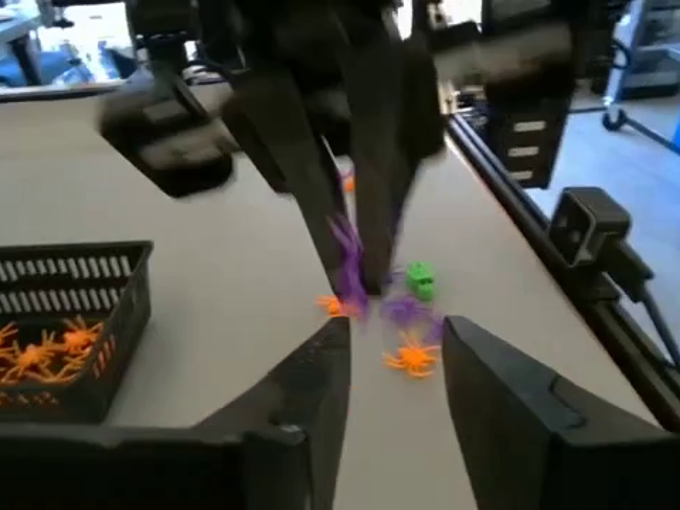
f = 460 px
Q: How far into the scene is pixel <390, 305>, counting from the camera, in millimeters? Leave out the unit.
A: 308
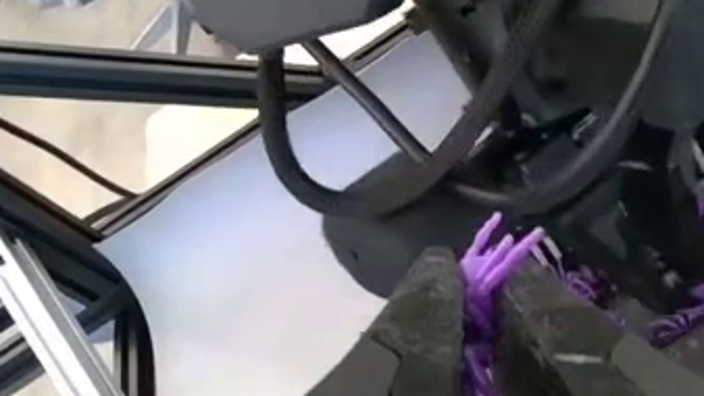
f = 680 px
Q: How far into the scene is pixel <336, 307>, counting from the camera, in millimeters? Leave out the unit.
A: 363
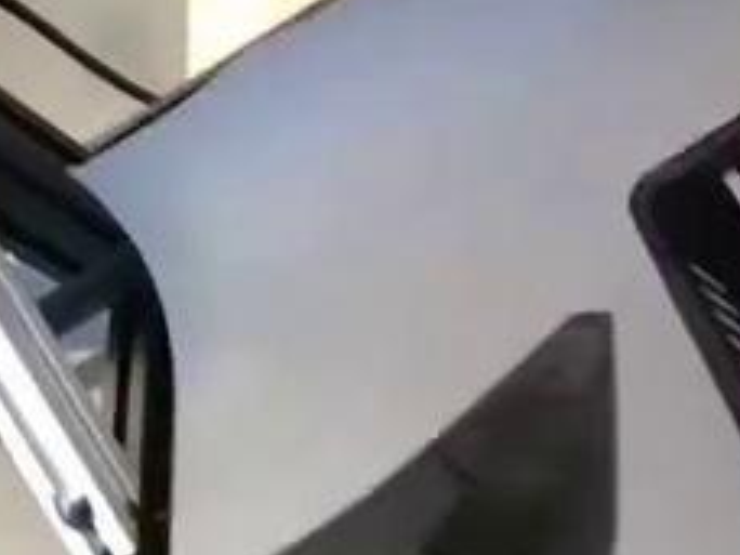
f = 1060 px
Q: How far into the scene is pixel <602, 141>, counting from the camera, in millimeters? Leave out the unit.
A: 310
